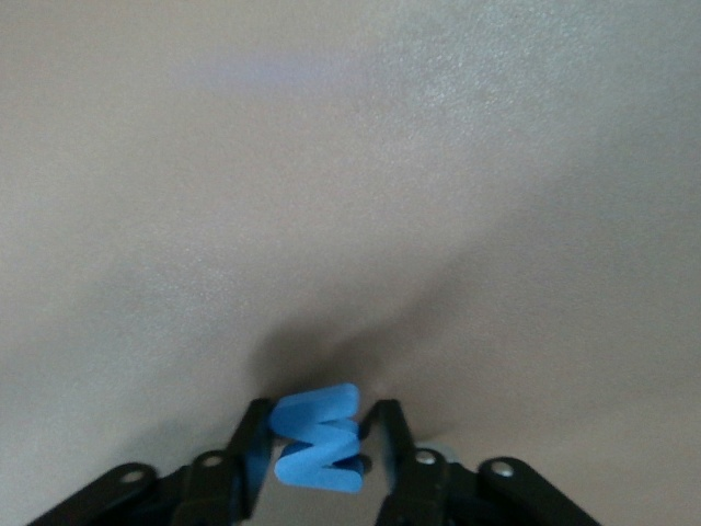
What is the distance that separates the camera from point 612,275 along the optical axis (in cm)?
14.3

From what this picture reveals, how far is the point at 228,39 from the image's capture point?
0.449 ft

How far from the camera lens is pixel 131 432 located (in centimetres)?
16.3

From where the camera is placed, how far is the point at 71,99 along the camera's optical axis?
0.468ft

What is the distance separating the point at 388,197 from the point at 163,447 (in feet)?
0.422

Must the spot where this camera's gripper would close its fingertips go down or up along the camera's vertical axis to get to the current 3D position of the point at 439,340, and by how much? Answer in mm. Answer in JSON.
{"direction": "up", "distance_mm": 33}

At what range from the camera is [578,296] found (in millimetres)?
145

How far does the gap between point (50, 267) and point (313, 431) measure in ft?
0.369

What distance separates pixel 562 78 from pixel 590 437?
12.6 centimetres

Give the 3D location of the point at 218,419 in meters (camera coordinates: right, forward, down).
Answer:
(-0.051, 0.160, 0.059)

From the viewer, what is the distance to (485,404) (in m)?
0.154

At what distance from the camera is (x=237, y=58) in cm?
13.8

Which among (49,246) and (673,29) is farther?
(49,246)

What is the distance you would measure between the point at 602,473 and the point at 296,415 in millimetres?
116

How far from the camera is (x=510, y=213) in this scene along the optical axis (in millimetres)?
142

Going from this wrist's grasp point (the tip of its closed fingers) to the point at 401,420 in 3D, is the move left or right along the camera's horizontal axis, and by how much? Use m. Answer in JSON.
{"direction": "right", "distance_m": 0.027}

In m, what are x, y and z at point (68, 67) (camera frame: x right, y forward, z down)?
(-0.096, 0.141, -0.066)

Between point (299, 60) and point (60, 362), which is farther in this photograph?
point (60, 362)

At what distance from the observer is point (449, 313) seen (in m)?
0.149

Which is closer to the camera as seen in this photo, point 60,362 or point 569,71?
point 569,71

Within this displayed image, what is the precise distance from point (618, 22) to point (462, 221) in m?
0.077

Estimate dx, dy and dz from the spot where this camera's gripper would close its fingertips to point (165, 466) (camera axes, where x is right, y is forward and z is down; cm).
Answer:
(-6.3, 0.1, 1.9)

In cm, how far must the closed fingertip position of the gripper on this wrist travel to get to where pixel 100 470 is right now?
9.3

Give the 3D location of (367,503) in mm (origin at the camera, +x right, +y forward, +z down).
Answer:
(6, 163, 92)

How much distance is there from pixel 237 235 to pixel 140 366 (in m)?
0.063
